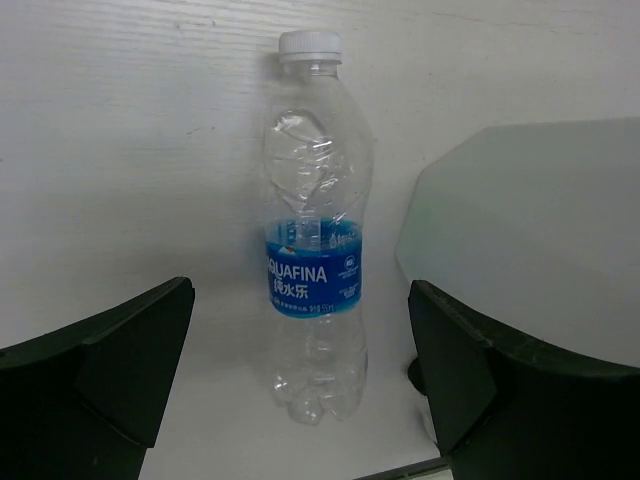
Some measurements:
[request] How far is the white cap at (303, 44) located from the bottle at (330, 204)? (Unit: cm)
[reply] 8 cm
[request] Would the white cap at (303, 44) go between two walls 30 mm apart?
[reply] yep
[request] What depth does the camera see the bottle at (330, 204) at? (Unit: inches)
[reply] 8 in
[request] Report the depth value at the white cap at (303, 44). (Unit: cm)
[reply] 19 cm
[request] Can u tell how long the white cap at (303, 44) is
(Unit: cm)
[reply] 3 cm
